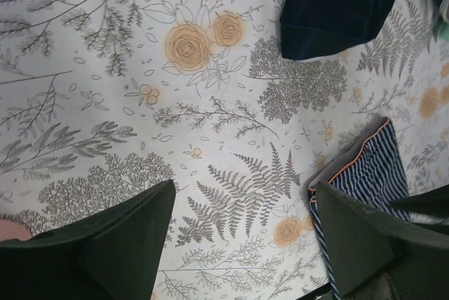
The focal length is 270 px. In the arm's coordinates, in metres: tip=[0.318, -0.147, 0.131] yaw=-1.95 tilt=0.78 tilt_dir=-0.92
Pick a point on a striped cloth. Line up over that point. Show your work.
Striped cloth: at (371, 178)
Where the gripper would land: (188, 147)
Offset right in the image ≈ 0.248 m
Offset up in the image ≈ -0.064 m
Image right, in the arm's axes = (cos(yaw), sin(yaw)) = (cos(-1.95), sin(-1.95)) = (-0.370, -0.929)
Image up, in the arm's axes = (-sin(yaw), cos(yaw)) = (0.929, -0.370)
Move = offset right × image right + offset up × image up = 0.248 × (-0.370, -0.929) + (-0.064) × (0.929, -0.370) = (-0.151, -0.207) m
Goal = tip + move = (0.318, -0.147) + (-0.151, -0.207) = (0.167, -0.354) m
Length of the move = √((-0.151)² + (-0.207)²) = 0.256 m
Lined up before moving (within 0.02 m)? 0.256 ≥ 0.02, so no
